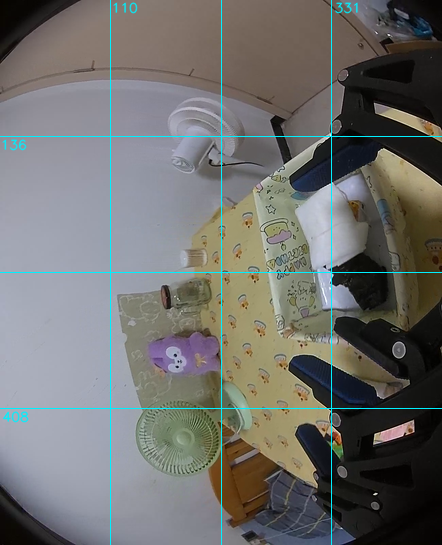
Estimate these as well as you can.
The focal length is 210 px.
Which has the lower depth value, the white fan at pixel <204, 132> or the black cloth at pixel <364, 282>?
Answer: the black cloth
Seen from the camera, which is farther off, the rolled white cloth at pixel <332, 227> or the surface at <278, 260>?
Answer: the surface at <278, 260>
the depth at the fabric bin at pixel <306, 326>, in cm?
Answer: 23.1cm
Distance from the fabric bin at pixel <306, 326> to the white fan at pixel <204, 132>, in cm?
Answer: 66.8cm
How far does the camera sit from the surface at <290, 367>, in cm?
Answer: 10.4cm
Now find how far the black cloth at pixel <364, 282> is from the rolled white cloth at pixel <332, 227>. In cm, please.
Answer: 7.0cm
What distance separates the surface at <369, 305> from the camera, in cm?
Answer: 20.0cm
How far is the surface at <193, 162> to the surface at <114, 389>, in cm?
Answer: 78.2cm
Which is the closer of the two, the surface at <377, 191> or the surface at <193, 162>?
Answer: the surface at <377, 191>
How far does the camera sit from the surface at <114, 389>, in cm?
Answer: 52.9cm
